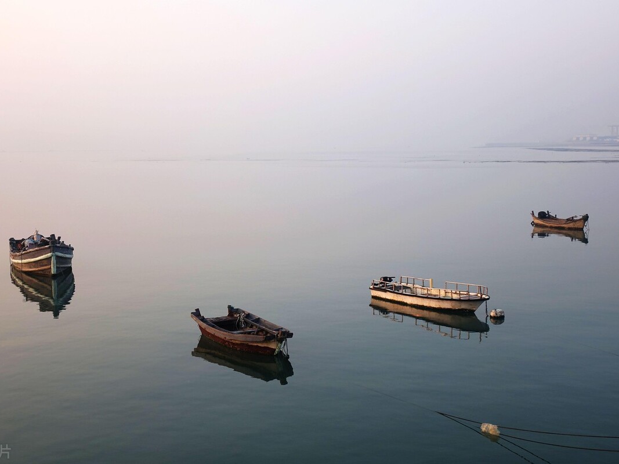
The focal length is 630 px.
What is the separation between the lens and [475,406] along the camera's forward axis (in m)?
32.4

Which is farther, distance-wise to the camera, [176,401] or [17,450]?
[176,401]

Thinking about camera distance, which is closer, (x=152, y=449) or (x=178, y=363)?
(x=152, y=449)

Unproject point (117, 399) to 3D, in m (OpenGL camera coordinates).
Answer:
(-10.24, -8.93, -33.52)

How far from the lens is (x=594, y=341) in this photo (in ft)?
139

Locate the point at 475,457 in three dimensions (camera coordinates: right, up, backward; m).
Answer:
(7.22, -9.80, -27.57)

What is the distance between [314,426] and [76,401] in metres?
12.8

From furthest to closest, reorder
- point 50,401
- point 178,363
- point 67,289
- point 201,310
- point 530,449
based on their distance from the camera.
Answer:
point 67,289
point 201,310
point 178,363
point 50,401
point 530,449

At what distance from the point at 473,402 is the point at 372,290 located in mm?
22058

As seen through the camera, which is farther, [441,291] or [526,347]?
[441,291]

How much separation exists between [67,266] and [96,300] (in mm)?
13601

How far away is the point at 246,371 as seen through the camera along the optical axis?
127ft

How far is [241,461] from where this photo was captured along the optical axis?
2727cm

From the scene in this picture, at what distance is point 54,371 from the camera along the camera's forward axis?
3764cm

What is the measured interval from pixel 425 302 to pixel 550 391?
1806 centimetres

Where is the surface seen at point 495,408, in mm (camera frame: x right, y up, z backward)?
(9378, -8933, -32144)

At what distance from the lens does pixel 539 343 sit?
139 ft

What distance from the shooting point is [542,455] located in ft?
91.1

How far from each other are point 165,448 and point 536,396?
19.2 m

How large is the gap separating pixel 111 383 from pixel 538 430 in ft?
74.6

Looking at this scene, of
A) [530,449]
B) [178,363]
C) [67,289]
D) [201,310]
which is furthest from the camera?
[67,289]

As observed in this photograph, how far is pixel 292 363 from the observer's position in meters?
39.2

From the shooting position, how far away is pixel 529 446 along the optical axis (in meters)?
28.4
